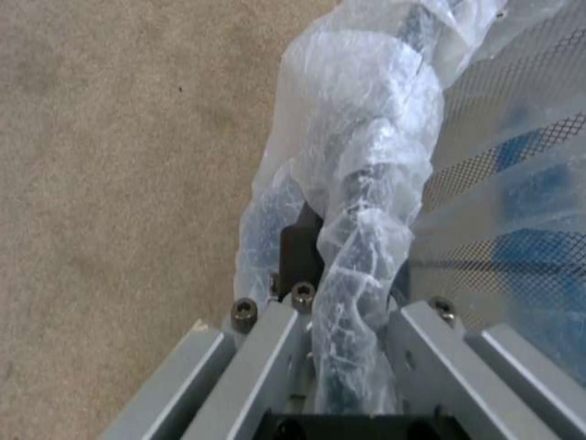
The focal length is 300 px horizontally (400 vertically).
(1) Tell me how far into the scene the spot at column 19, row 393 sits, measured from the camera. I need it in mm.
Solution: around 336 millimeters
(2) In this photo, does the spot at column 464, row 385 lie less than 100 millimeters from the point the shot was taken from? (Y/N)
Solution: Y
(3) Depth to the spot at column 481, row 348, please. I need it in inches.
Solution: around 3.1 inches
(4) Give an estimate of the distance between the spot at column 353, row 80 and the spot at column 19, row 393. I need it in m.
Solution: around 0.442 meters
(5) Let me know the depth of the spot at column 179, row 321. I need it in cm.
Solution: around 36.2 centimeters
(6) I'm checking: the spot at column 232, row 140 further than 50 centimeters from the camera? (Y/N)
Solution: N
